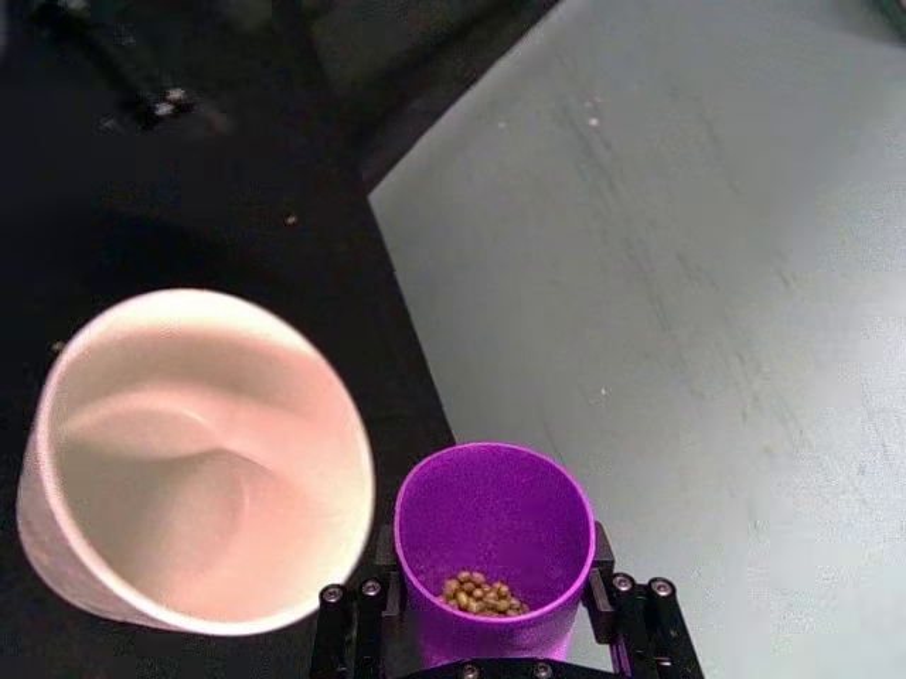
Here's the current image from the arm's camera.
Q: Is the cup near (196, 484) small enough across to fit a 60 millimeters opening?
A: No.
